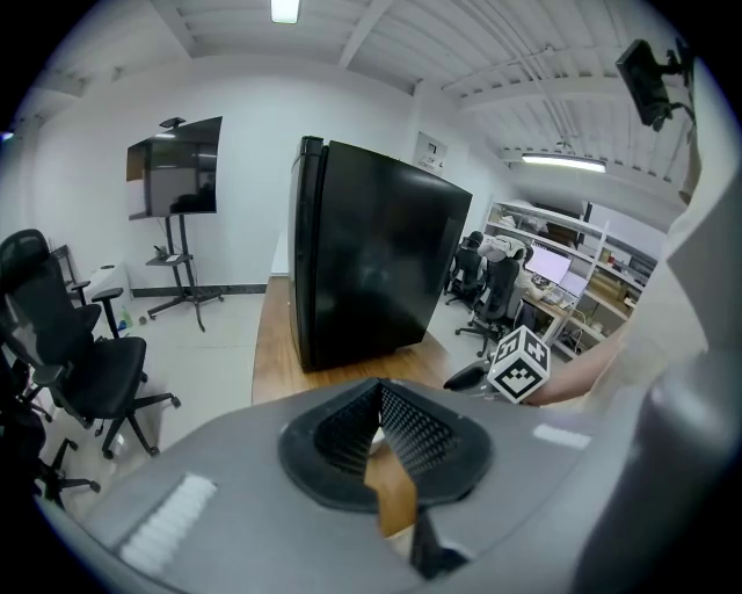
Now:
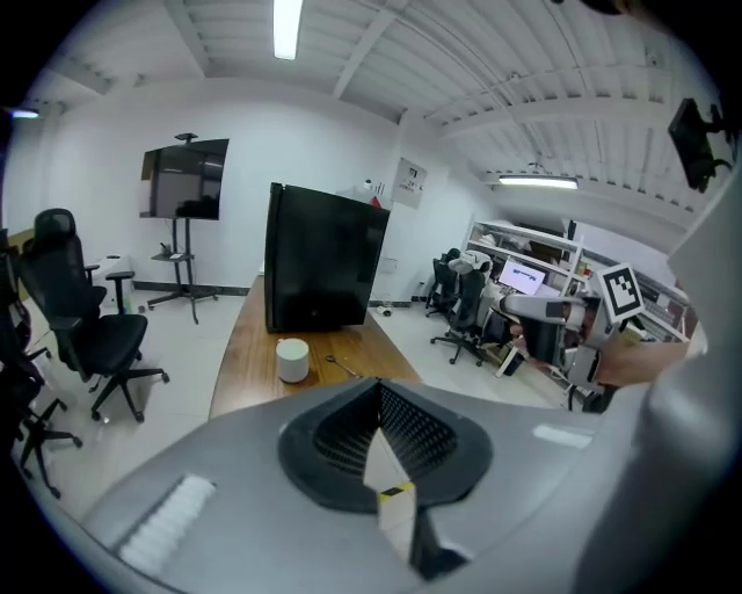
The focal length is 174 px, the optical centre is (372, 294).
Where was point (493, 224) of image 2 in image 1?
[512, 204]
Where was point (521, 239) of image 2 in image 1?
[539, 221]
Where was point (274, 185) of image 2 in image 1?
[309, 140]
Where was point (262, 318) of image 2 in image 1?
[290, 346]
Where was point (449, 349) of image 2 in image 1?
[475, 341]
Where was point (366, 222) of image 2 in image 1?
[447, 210]
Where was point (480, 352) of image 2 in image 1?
hidden
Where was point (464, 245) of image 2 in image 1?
[482, 227]
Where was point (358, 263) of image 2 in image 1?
[430, 269]
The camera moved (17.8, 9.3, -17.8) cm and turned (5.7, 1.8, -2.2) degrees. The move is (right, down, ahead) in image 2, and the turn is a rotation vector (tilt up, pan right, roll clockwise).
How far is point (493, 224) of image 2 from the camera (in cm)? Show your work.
In image 1: (512, 204)
Lens distortion: too large to triangulate
Estimated depth ~ 283.7 cm
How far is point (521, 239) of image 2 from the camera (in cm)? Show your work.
In image 1: (539, 221)
Lens distortion: too large to triangulate
Estimated depth ~ 309.5 cm
